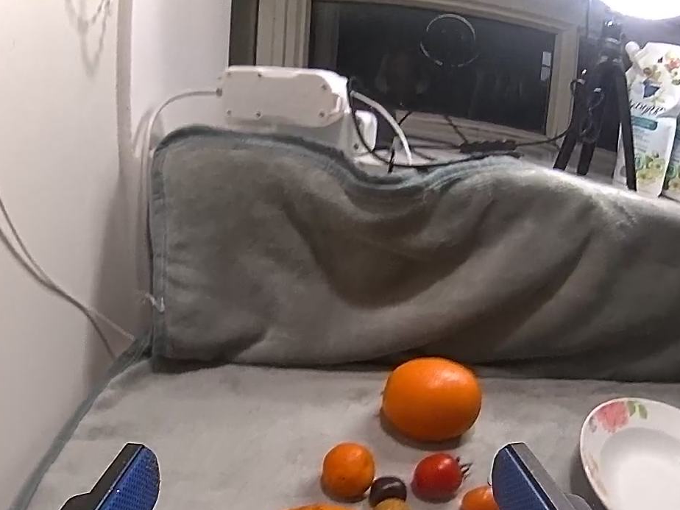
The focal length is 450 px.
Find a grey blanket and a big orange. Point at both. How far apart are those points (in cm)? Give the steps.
Grey blanket: pixel (287, 257), depth ≈ 39.9 cm
Big orange: pixel (430, 397), depth ≈ 32.1 cm
Difference in the image plane ≈ 15.7 cm
Depth difference = 39.9 − 32.1 = 7.8 cm
Distance = √(difference in the image plane² + depth difference²) = √(15.7² + 7.8²) = 17.5 cm
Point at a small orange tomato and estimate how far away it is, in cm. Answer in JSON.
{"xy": [479, 507], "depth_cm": 27.1}
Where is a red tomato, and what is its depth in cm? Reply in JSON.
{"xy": [438, 477], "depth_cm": 28.7}
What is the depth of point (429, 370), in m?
0.332
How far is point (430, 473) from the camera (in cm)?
28.9
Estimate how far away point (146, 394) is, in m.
0.368
